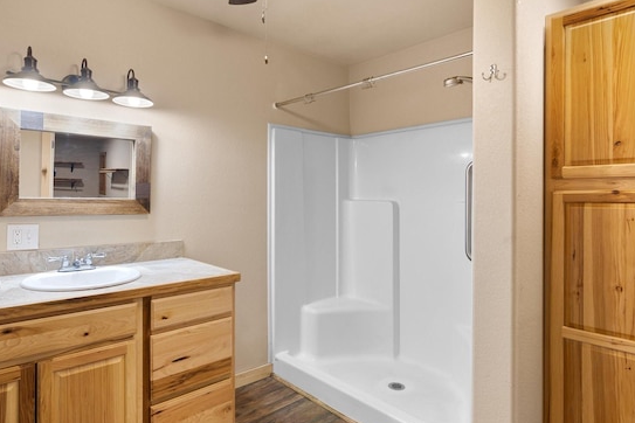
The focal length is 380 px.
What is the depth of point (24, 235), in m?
1.79
